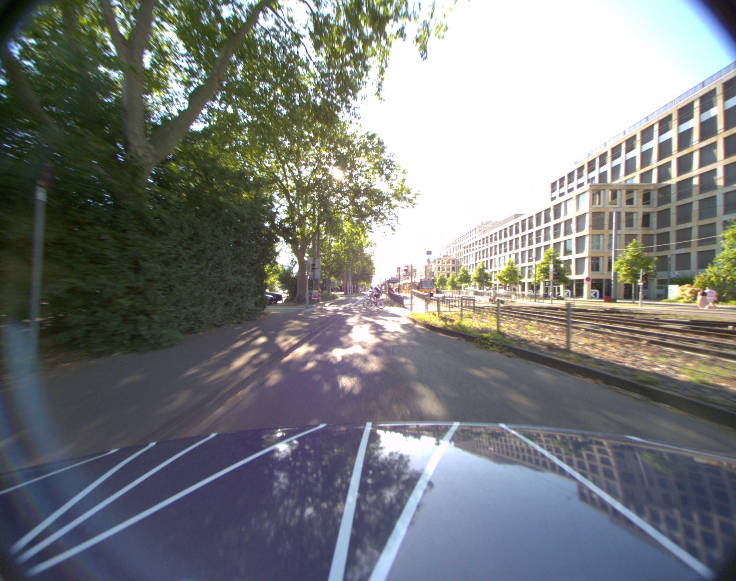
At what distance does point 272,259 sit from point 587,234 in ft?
171

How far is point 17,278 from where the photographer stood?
14.1 feet

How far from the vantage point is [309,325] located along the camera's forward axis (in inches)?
406

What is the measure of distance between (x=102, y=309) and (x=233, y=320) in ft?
13.7

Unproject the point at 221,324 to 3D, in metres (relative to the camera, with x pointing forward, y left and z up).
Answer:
(8.80, 5.03, -1.07)

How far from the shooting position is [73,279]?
15.4 feet

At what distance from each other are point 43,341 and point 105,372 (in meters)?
2.54

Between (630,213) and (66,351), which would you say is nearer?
(66,351)

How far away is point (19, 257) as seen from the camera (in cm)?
497

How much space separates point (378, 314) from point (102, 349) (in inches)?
467

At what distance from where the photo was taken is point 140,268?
5.59 metres

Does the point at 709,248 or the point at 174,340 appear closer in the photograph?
the point at 174,340

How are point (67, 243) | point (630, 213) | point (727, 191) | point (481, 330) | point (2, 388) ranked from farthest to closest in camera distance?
point (630, 213) → point (727, 191) → point (481, 330) → point (67, 243) → point (2, 388)

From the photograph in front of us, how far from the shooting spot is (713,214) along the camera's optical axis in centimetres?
3558

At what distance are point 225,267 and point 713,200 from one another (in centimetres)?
6016

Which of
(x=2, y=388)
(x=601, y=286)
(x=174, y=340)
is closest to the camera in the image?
(x=2, y=388)

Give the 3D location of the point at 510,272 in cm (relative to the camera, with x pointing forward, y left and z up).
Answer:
(5372, -2921, 433)

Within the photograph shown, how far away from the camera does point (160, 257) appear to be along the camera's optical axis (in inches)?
226

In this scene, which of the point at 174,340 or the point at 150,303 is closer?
the point at 150,303

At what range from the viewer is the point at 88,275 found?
16.0 feet

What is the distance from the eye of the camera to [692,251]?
37.8 metres

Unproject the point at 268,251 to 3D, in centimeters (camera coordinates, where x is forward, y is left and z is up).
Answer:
(1281, 501, 209)

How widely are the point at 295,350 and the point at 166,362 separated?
2.58m
